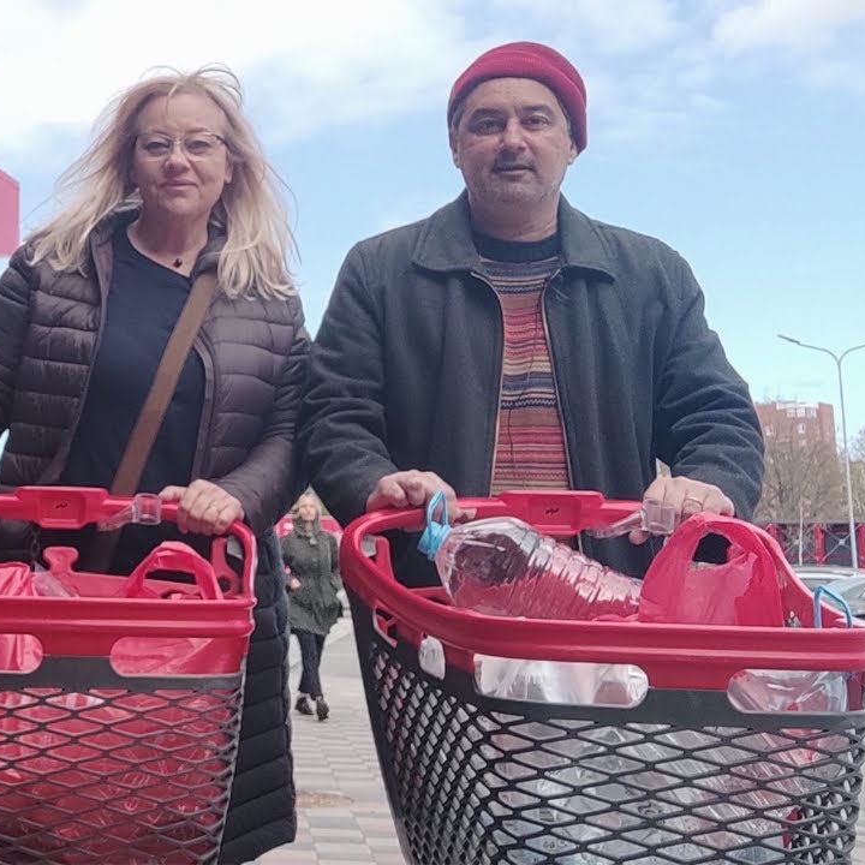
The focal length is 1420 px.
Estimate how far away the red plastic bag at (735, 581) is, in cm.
159.1
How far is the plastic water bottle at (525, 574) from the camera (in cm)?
157.4
